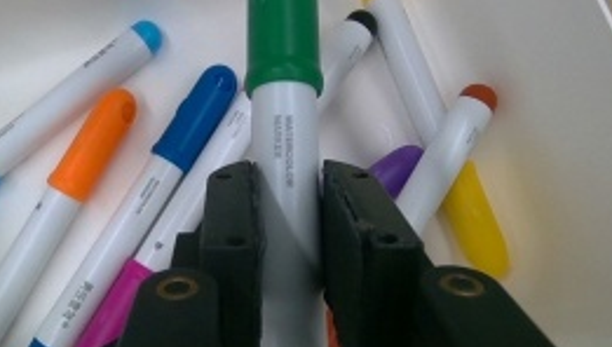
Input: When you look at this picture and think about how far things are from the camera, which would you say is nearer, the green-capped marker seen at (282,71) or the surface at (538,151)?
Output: the green-capped marker seen at (282,71)
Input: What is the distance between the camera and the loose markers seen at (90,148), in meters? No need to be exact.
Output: 0.19 meters
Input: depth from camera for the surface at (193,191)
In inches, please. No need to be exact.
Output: 8 inches
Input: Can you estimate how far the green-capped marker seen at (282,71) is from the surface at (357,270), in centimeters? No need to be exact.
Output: 5 centimeters
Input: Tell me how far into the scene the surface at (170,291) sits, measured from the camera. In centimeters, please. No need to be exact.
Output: 7 centimeters
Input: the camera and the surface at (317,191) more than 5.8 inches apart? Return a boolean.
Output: false
